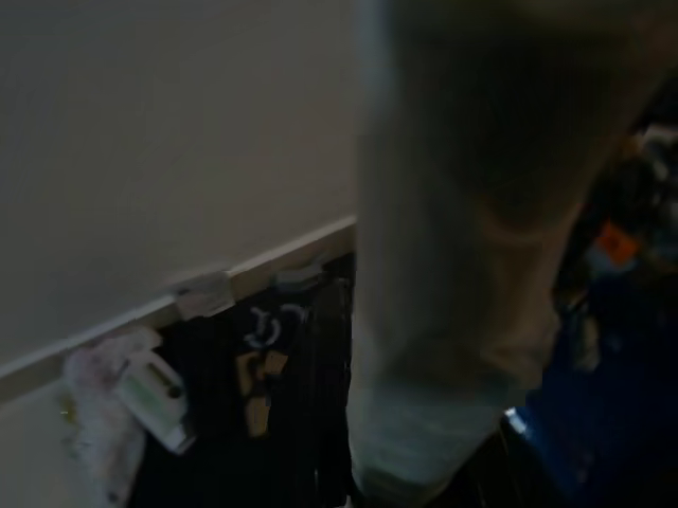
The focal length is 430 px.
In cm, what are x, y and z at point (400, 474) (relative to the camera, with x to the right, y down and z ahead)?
(1.0, 3.2, 6.1)

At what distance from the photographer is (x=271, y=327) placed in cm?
67.5

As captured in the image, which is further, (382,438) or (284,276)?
(284,276)

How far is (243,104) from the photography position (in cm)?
42.7

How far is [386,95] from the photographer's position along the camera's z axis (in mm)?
45

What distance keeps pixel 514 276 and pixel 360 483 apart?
0.130 ft

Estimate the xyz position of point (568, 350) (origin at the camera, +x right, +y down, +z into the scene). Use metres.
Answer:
(0.340, 0.142, 0.615)

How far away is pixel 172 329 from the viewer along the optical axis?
2.165 feet

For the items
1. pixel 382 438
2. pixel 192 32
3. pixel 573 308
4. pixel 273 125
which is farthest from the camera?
pixel 573 308

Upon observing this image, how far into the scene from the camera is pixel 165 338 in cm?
65.8

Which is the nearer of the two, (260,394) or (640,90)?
(640,90)

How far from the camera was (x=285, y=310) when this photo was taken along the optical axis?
686mm

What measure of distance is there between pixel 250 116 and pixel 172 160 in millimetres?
92

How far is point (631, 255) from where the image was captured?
0.557 metres

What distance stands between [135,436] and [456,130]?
0.670m

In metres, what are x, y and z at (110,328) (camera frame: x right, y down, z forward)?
(-0.316, 0.107, 0.613)

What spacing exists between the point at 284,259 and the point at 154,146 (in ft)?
0.961

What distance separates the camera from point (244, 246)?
0.615m

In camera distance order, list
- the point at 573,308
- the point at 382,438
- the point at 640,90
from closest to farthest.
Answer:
the point at 640,90, the point at 382,438, the point at 573,308

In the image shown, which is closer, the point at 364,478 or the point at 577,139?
the point at 577,139

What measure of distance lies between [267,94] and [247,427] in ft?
1.442

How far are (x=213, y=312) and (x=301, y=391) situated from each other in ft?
2.120

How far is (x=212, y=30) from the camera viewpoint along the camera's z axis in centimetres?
35.8
